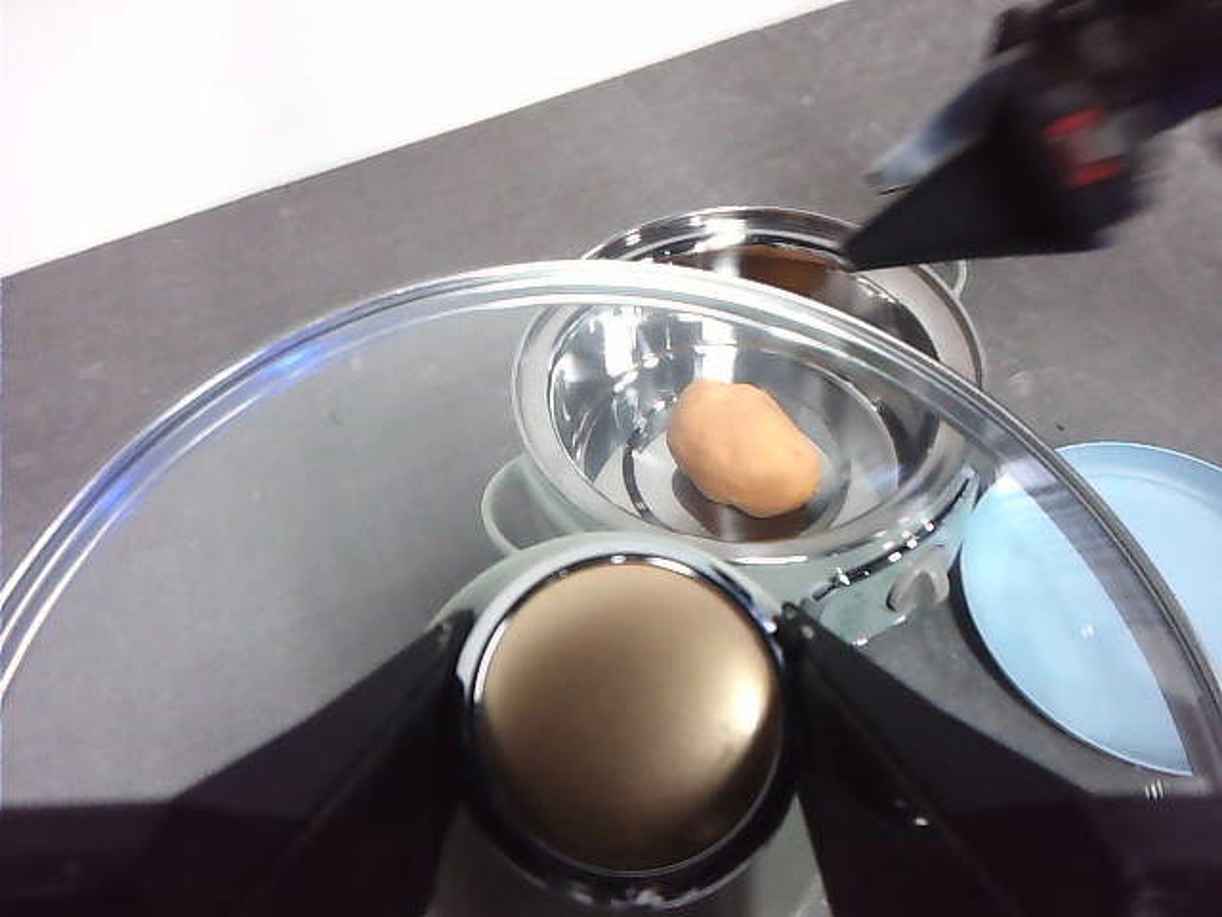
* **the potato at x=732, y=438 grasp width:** 6 cm
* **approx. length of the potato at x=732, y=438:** 9 cm
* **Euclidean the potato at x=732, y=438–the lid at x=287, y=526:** 31 cm
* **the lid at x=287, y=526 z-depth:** 57 cm
